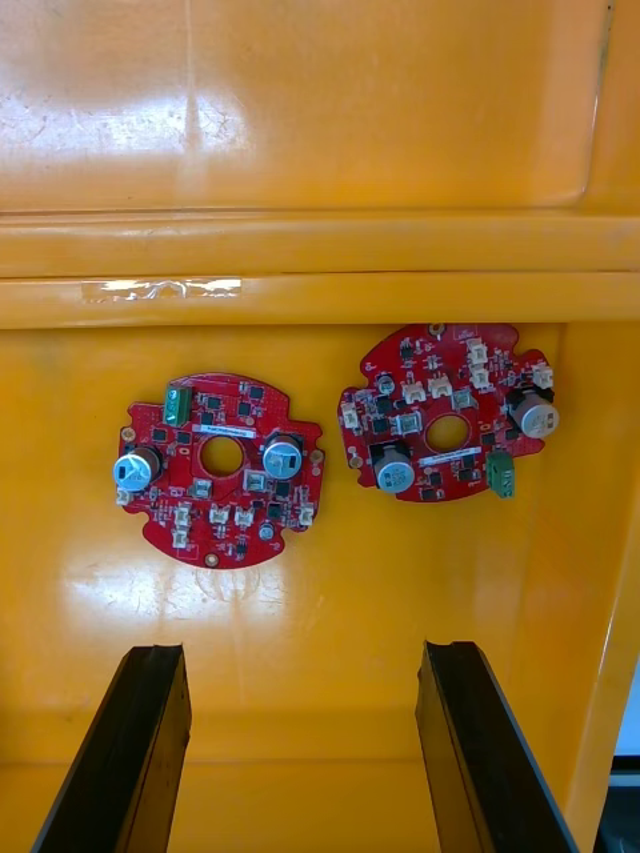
The red circuit board at pixel 214,404 is placed, relative to the green terminal block at pixel 500,472, to the left in this shot.
Horizontal move in the image needed to bring the green terminal block at pixel 500,472 to the silver cylindrical component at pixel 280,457: left.
